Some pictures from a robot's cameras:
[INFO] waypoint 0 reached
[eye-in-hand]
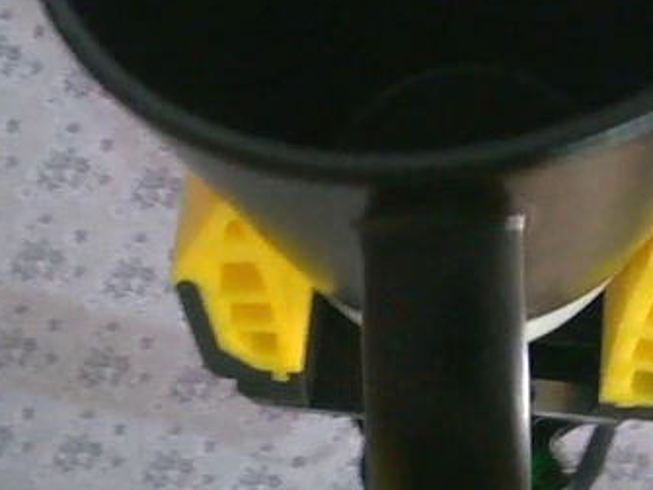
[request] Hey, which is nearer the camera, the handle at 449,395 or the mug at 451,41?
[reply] the handle
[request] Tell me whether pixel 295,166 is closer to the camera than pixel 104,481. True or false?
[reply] true
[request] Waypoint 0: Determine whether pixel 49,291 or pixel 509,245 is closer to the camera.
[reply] pixel 509,245
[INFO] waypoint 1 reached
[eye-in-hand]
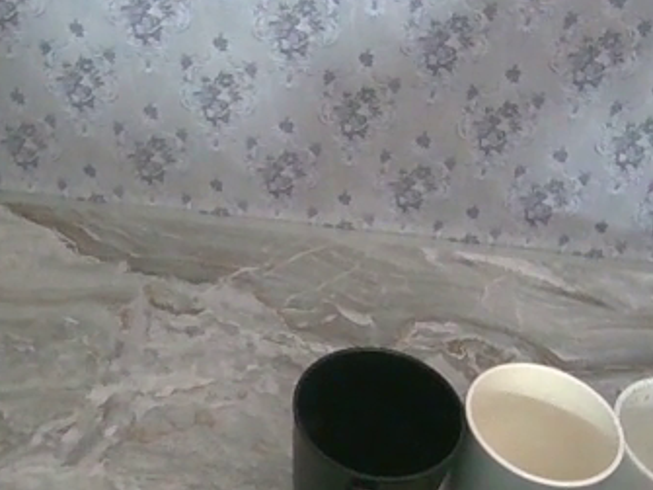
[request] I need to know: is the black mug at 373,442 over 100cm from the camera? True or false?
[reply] false
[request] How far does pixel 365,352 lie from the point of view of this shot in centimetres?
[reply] 41.5cm
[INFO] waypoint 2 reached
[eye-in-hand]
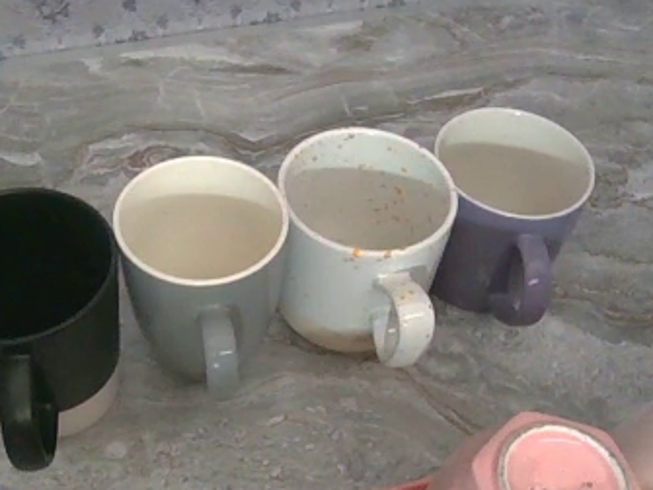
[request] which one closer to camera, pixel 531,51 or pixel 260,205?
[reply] pixel 260,205
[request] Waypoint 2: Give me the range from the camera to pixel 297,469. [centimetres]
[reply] 38.0cm
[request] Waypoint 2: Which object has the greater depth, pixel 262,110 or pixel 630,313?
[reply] pixel 262,110
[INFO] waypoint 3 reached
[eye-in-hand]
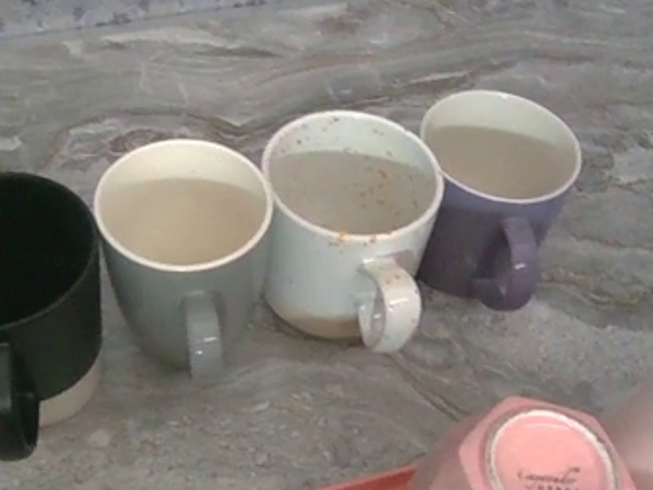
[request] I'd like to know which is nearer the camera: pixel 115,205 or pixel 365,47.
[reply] pixel 115,205
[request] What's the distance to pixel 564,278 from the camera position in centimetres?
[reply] 47.8cm
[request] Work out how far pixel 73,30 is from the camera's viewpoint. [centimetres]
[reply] 59.5cm
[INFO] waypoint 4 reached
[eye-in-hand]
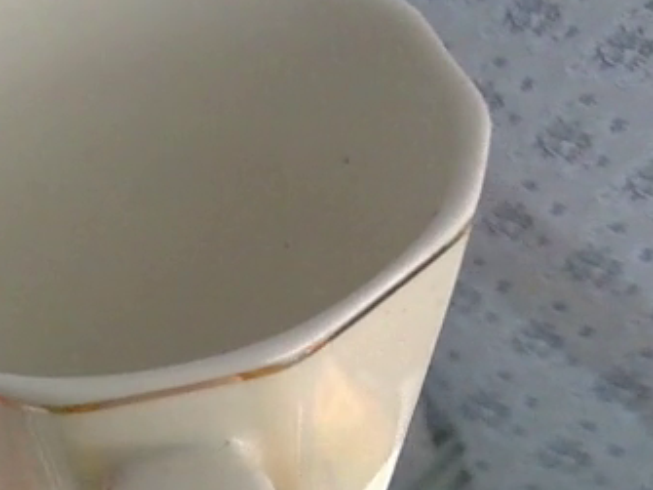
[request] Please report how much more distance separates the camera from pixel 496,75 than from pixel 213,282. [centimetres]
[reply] 60.1cm
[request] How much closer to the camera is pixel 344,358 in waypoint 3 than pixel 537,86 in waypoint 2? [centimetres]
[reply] 20.2cm
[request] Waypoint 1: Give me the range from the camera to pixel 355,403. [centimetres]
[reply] 42.0cm
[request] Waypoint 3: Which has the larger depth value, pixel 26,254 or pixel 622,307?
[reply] pixel 622,307
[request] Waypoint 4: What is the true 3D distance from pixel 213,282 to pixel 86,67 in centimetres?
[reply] 4.2cm
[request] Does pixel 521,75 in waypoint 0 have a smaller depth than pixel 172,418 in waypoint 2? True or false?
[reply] true
